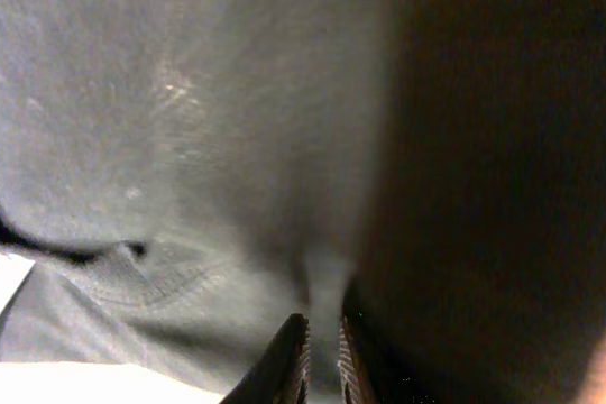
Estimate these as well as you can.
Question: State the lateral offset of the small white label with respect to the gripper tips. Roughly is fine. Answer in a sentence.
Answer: Measured left/right from the fingertips, the small white label sits 132 millimeters to the left.

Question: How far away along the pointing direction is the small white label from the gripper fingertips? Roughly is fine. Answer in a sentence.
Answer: Along the tool axis, the small white label sits beyond the tool tip by 48 millimeters.

